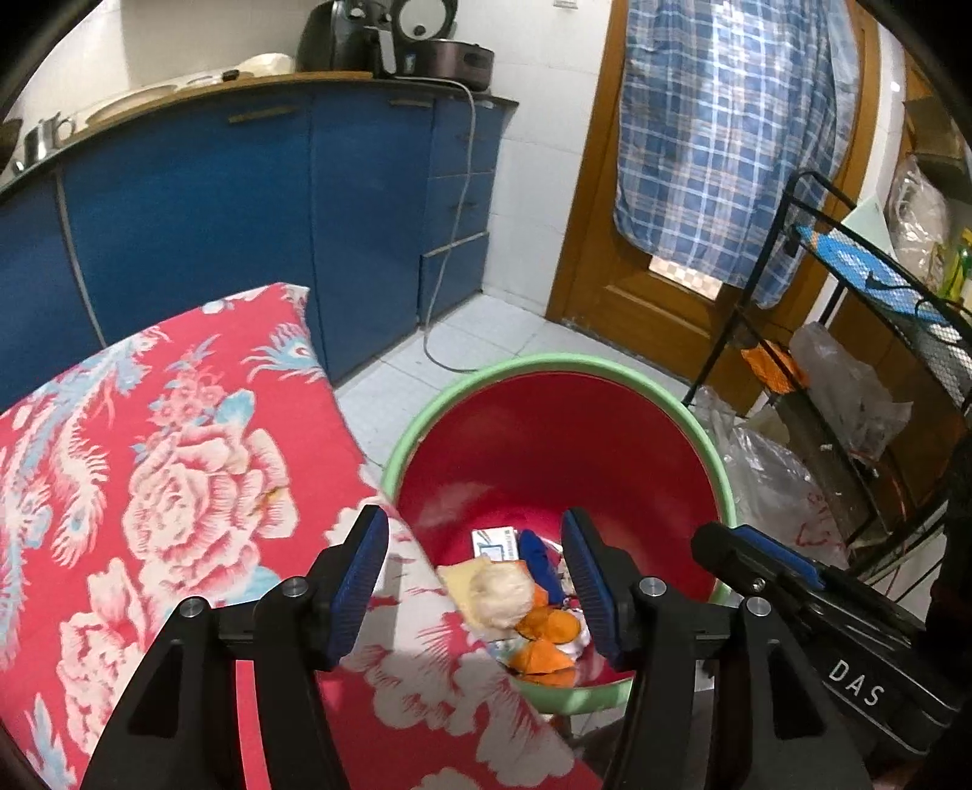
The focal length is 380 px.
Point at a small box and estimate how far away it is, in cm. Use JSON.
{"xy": [496, 542], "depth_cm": 42.5}
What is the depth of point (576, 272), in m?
1.22
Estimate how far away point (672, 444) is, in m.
0.28
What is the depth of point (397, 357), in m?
1.12
